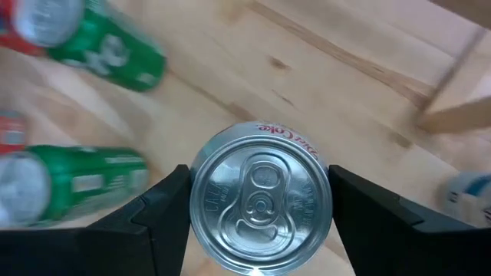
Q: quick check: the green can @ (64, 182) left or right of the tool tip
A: Left.
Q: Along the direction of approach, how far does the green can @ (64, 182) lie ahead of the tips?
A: 6.1 cm.
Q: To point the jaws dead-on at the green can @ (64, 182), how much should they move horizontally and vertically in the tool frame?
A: 14.3 cm left, then 4.0 cm down.
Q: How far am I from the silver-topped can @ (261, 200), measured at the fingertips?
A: 1.5 cm.
